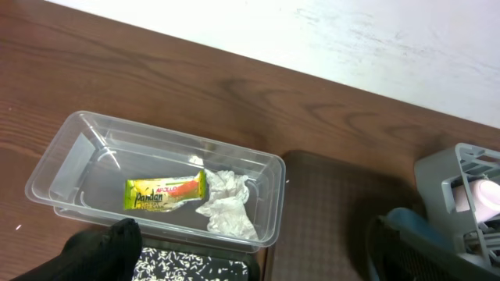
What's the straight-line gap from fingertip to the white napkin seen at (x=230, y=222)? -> around 12.5 inches
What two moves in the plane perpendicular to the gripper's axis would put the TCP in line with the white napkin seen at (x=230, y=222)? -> 1.3 inches to the left and 8.6 inches down
